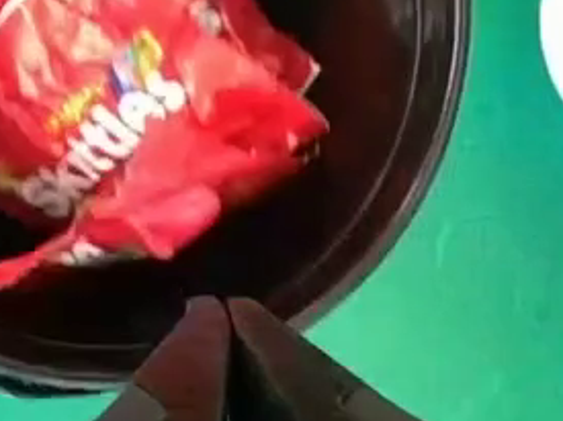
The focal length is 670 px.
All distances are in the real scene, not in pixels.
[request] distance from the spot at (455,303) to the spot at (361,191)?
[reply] About 0.135 m.
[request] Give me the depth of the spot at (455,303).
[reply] About 0.279 m.
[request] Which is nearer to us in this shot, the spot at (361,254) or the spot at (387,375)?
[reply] The spot at (361,254).
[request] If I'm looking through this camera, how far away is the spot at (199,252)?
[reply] About 0.175 m.
